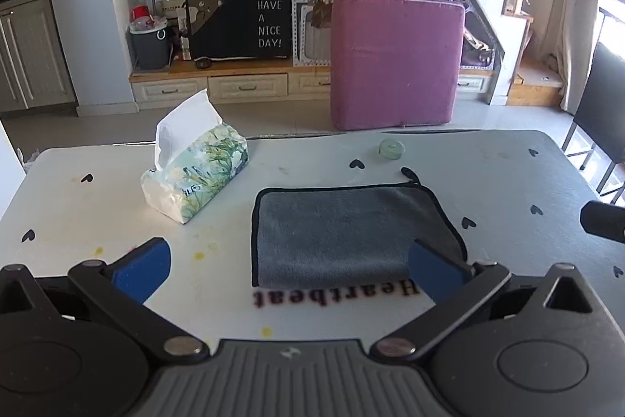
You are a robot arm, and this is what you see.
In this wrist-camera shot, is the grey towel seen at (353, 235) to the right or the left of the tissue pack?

right

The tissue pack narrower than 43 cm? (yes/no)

yes

